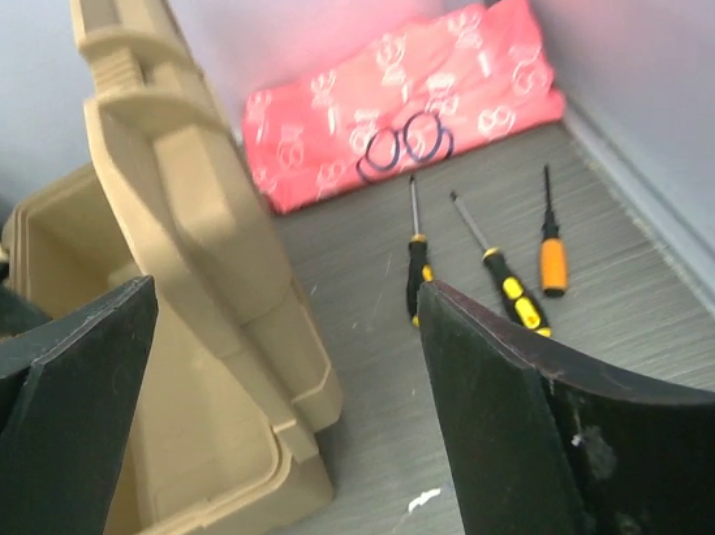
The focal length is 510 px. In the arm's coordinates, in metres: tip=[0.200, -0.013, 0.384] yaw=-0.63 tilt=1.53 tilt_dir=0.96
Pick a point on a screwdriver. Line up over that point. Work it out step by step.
Screwdriver: at (521, 303)
Going straight down, the gripper lands at: (478, 498)
Gap right in the picture ≈ 0.074 m
Gap up in the picture ≈ 0.150 m
Picture right, in the arm's axes = (cos(yaw), sin(yaw)) = (cos(-0.63), sin(-0.63)) = (0.808, -0.589)
Picture up, in the arm's axes = (-sin(yaw), cos(yaw)) = (0.589, 0.808)
Move = gap right · picture right + gap up · picture up = 0.074 · (0.808, -0.589) + 0.150 · (0.589, 0.808) = (0.148, 0.078) m
New position = tip + move = (0.200, -0.013) + (0.148, 0.078) = (0.348, 0.065) m
Distance to move = √(0.148² + 0.078²) = 0.167 m
Lined up to begin with (within 0.02 m)? 0.167 ≥ 0.02, so no
